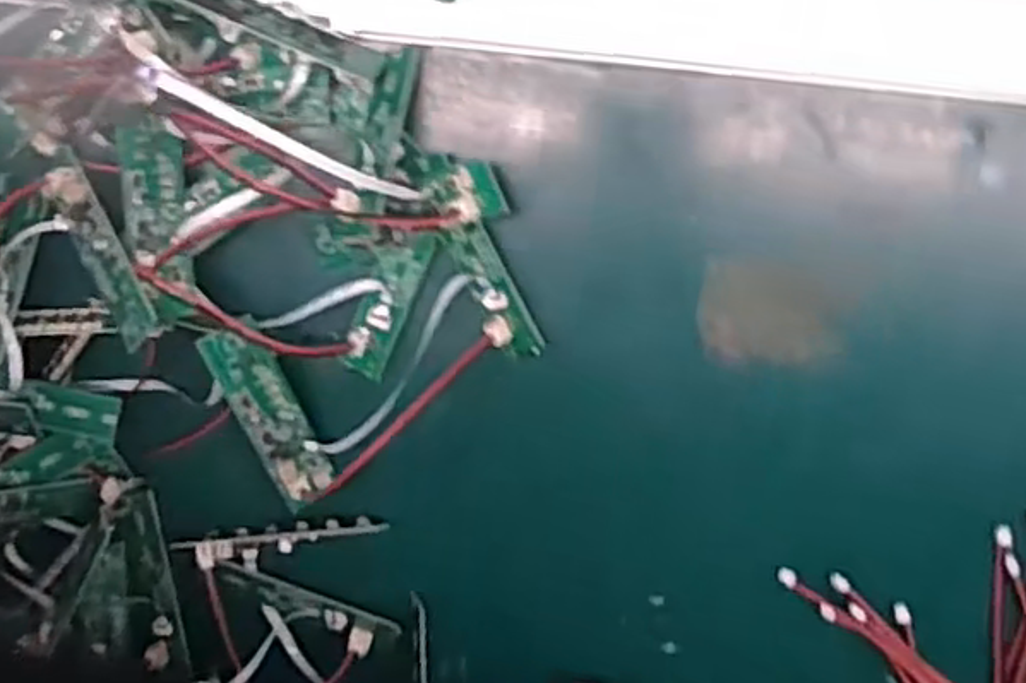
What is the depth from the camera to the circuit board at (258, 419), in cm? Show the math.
Edge pixels: (217, 330), (310, 506)
Physical size parallel to the image plane ≈ 7.5 cm
Apparent size = √((310 - 217)² + (506 - 330)²) = 199 px
Focal length ≈ 1090 px
Depth = focal length × physical size / apparent size = 1090 × 7.5 / 199 = 41.1 cm
